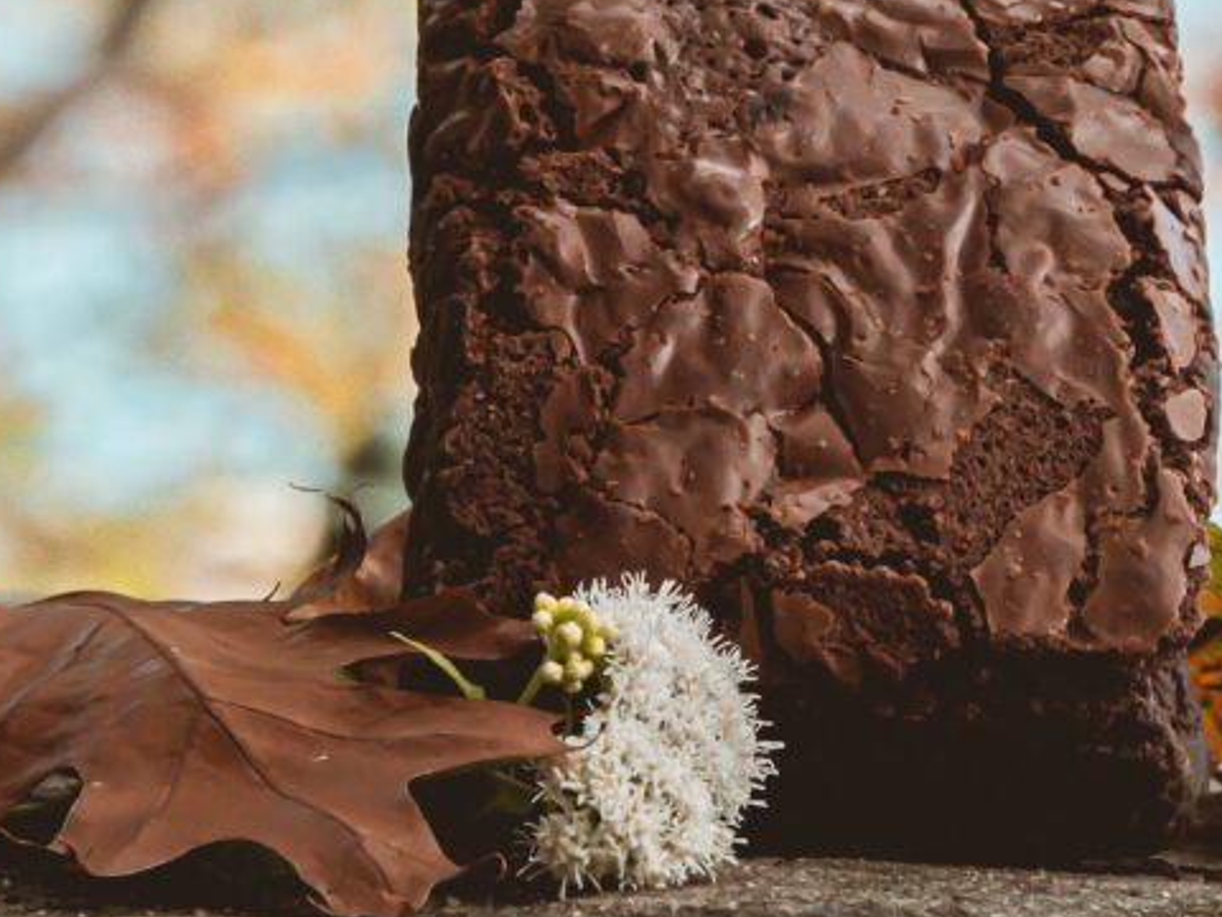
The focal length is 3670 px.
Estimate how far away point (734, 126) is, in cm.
29.1
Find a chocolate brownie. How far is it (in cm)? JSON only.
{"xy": [836, 345], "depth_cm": 28.5}
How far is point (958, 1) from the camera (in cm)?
29.8
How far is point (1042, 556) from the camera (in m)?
0.279
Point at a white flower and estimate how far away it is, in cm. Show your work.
Position in the image: (653, 752)
Opposite edges: (625, 885), (686, 594)
Span in the image = sqrt((686 - 625)**2 + (885 - 594)**2) = 297 px
Actual span ~ 2.1 cm
Distance = focal length * actual span / span in the image = 3670 * 2.1 / 297 = 25.9 cm
